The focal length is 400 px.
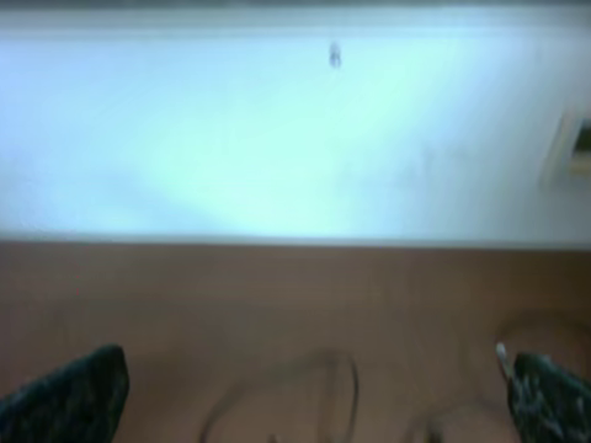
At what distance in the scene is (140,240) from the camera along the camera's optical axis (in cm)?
77.3

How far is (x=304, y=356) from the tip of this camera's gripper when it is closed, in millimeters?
481

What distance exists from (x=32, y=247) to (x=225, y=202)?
0.376 meters

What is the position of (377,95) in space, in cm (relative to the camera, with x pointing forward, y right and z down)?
(58.5, 12.2, -18.7)

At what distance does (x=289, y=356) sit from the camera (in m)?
0.552

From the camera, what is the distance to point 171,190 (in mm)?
720

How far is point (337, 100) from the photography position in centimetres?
59.6

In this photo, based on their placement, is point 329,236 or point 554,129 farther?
point 329,236

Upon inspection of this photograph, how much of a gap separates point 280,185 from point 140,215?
0.897 feet

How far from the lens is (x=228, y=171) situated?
2.261 ft

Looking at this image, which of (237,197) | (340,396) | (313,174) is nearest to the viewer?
(340,396)

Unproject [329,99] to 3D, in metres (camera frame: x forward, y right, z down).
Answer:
(0.596, 0.051, -0.184)

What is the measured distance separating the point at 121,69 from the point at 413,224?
53.6 centimetres

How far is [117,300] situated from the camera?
0.653 meters

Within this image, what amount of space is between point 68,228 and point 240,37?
50.6 cm

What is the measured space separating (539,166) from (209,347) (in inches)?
23.04

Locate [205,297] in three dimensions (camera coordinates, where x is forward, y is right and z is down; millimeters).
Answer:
(650, -144, 121)

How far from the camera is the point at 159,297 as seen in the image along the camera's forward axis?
0.653 meters

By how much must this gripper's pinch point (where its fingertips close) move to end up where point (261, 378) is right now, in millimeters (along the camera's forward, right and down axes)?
(433, -50, 171)

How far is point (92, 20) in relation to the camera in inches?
22.07

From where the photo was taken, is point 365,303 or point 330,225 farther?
point 330,225

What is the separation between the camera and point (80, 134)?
669mm

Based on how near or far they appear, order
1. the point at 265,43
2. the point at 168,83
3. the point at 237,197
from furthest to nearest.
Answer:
the point at 237,197 > the point at 168,83 > the point at 265,43

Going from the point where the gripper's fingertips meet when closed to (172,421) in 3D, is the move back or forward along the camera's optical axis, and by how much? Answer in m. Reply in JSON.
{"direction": "forward", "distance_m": 0.396}

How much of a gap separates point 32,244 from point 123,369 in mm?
817

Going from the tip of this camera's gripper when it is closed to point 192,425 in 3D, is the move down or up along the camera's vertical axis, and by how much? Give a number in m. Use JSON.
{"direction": "down", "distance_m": 0.209}
